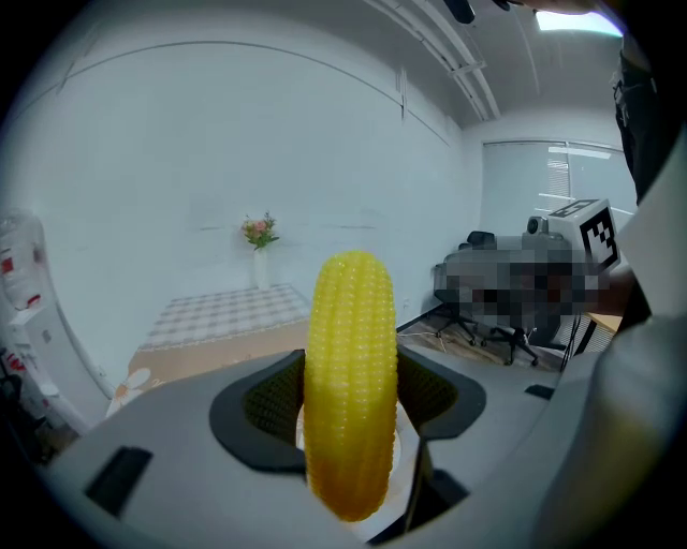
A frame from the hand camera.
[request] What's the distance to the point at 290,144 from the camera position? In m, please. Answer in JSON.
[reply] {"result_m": 0.654}
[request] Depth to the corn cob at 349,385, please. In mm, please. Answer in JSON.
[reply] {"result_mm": 61}
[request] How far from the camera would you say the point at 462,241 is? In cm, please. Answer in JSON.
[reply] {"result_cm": 189.3}
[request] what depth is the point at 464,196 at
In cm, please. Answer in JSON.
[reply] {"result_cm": 170.6}
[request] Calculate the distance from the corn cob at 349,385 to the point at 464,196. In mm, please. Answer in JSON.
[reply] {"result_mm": 2480}
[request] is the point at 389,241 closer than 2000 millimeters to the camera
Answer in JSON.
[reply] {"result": true}
